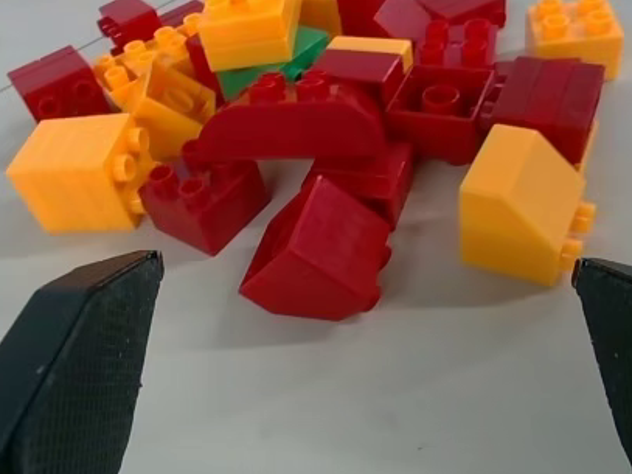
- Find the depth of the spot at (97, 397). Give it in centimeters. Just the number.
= 7.5
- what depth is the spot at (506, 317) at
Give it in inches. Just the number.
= 6.2
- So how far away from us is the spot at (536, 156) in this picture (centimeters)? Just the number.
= 16.1
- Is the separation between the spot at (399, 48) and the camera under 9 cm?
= Nope.
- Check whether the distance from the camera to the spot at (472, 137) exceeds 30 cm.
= Nope.
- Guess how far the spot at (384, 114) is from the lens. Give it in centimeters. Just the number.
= 19.6
